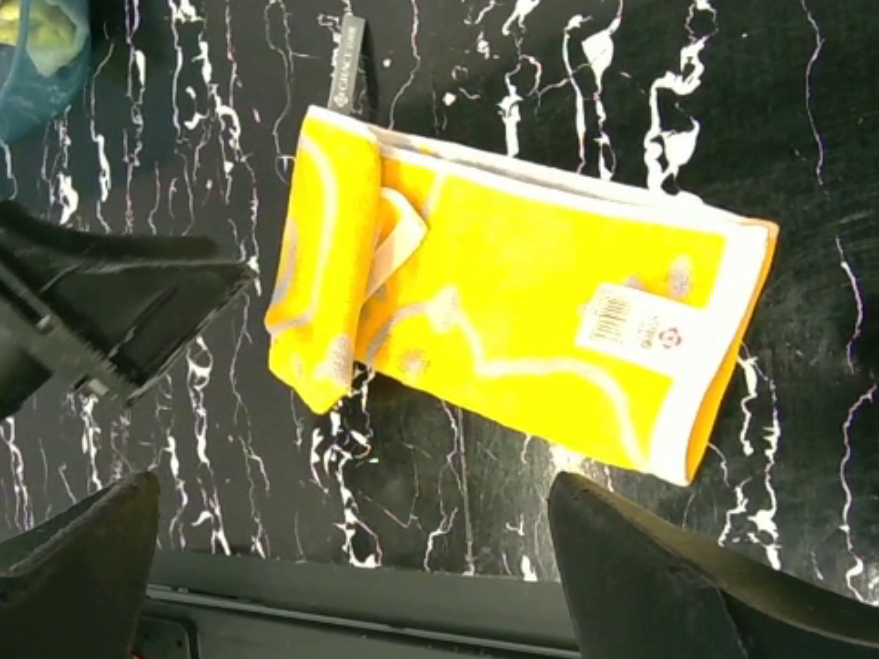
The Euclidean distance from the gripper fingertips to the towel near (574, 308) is twenty-two centimetres.
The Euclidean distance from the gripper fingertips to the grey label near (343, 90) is thirty-four centimetres.
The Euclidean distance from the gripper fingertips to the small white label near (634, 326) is twenty-one centimetres.
